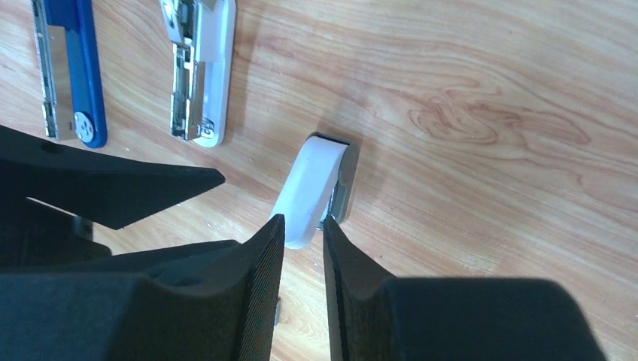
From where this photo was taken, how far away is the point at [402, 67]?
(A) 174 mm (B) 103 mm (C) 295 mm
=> A
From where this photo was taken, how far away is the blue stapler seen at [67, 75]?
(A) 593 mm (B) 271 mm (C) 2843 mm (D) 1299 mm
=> B
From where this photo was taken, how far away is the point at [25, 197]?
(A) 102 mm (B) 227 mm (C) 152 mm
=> C
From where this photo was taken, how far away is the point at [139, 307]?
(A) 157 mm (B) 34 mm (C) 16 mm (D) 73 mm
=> B
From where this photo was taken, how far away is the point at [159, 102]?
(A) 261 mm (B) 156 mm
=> A
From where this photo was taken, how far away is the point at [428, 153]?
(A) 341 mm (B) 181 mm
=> B
